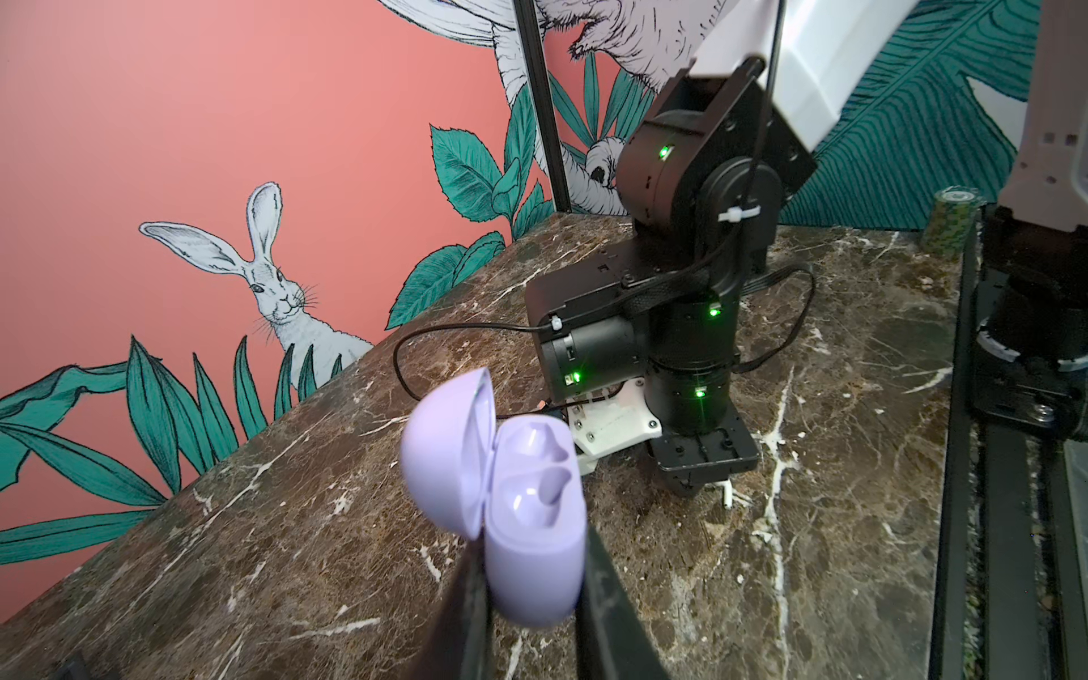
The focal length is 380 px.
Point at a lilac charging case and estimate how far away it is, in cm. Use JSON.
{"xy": [530, 527], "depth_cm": 7.0}
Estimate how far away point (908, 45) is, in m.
0.509
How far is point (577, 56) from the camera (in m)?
0.815
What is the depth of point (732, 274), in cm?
19.7
